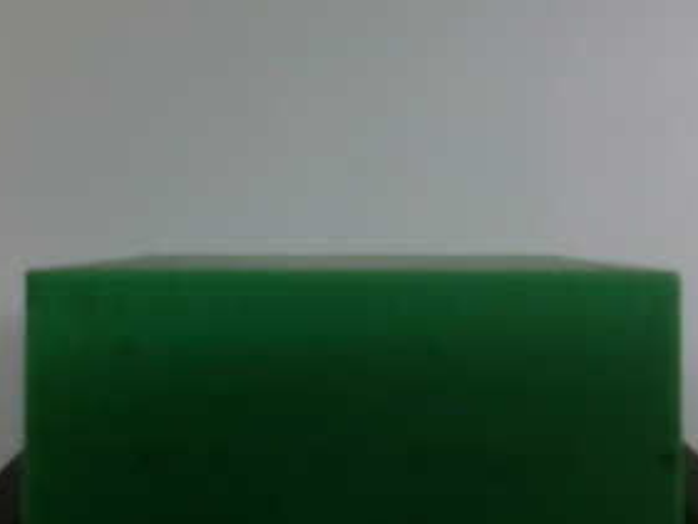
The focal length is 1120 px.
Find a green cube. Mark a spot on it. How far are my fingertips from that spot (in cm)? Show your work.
Where the fingertips would meet: pixel (360, 515), depth ~ 11.9 cm
Green cube: pixel (353, 455), depth ~ 8.3 cm
Ahead = object depth - fingertip depth = 8.3 - 11.9 = -3.6 cm
Right of the fingertips ~ -0.3 cm
Down from the fingertips ~ -1.4 cm
Total distance = sqrt(ahead**2 + right**2 + down**2) = sqrt((-3.6)**2 + (-0.3)**2 + (-1.4)**2) = 3.9 cm
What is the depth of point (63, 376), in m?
0.08
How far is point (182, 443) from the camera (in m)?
0.08
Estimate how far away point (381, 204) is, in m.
0.17
